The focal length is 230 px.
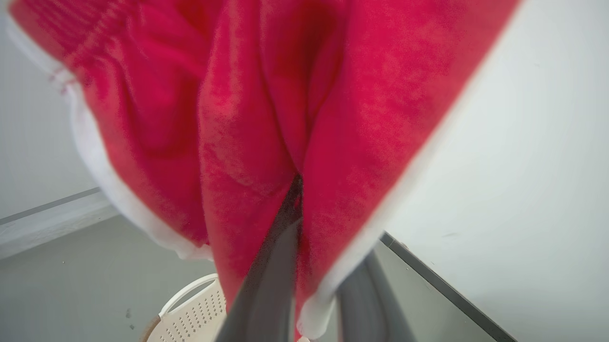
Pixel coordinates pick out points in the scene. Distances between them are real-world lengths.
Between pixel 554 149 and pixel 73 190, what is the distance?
3.763 feet

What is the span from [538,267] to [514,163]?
236 millimetres

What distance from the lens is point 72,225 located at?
64.7 centimetres

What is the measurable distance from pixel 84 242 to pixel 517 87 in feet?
3.581

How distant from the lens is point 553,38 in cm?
38.4

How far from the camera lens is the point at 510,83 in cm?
44.9

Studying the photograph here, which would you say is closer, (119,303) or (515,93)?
(515,93)

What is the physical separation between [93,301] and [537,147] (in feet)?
3.280

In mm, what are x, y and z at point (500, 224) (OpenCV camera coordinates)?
(439, 82, 531)

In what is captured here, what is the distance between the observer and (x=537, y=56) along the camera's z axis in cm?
40.7

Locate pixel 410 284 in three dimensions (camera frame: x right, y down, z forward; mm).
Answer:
(332, 312, 763)

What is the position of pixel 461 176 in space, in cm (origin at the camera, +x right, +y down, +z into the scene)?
(36.9, -2.8, 56.7)

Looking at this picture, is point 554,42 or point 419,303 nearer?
point 554,42

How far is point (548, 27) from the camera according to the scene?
1.256 feet

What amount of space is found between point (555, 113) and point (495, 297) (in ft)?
1.468

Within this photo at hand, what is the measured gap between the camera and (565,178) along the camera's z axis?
1.396 ft

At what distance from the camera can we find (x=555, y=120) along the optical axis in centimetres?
41.5

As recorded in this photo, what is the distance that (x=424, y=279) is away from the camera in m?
0.737

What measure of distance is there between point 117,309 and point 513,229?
917 mm

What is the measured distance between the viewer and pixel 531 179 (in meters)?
0.467

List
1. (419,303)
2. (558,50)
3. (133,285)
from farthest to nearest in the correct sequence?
1. (419,303)
2. (133,285)
3. (558,50)

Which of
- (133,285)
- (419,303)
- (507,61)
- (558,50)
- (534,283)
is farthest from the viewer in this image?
(419,303)

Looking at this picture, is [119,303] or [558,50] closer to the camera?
[558,50]
